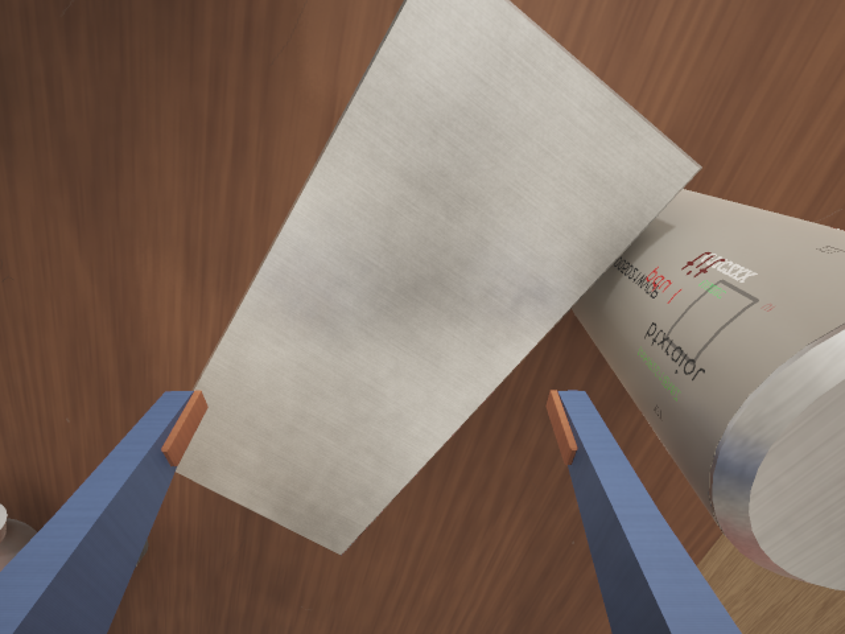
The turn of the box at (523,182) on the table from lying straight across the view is 55°.
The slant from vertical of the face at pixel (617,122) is 90°.
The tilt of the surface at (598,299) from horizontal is 90°.
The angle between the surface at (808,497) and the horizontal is 0°.
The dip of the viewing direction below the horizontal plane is 66°.
